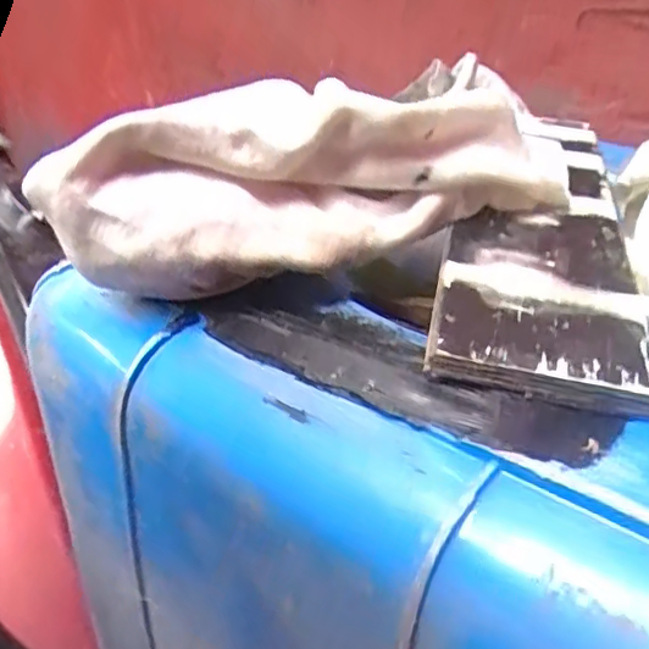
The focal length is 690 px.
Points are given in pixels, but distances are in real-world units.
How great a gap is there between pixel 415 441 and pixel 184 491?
0.276 ft

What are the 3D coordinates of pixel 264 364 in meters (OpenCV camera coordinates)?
(-0.019, 0.012, 0.215)

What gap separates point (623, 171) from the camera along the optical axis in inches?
14.73

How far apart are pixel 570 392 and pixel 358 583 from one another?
76mm

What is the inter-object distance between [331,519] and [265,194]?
0.12m

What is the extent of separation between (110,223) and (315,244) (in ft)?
0.22

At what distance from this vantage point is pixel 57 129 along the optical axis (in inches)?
47.60

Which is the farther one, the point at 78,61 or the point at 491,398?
the point at 78,61

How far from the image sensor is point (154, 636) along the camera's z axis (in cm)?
27.5

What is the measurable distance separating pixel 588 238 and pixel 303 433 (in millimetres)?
138

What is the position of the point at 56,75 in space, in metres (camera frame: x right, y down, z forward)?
(-0.444, -0.413, 1.137)

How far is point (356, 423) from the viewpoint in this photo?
190 millimetres

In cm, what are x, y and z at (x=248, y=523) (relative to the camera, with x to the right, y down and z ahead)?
(-2.2, 5.8, 19.9)

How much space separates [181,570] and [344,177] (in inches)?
5.84

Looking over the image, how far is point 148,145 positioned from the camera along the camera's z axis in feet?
0.74

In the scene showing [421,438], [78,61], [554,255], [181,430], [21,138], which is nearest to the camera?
[421,438]

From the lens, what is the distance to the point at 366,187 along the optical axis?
249mm

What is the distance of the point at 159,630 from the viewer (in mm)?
270

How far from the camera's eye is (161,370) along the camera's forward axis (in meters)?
0.23

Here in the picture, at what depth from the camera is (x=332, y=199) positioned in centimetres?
24.5

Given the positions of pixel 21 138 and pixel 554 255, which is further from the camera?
pixel 21 138

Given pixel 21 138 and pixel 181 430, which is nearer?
pixel 181 430

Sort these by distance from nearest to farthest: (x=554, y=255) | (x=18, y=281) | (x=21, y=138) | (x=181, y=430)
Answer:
1. (x=181, y=430)
2. (x=554, y=255)
3. (x=18, y=281)
4. (x=21, y=138)
